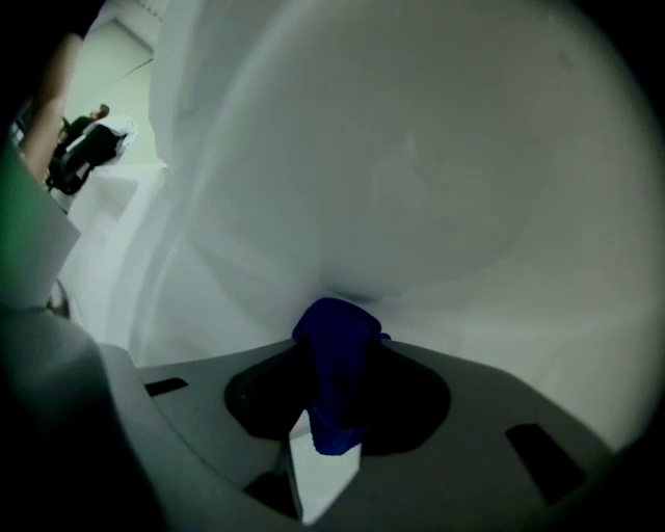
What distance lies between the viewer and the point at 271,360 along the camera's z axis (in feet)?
0.226

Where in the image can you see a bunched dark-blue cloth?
[333, 401]
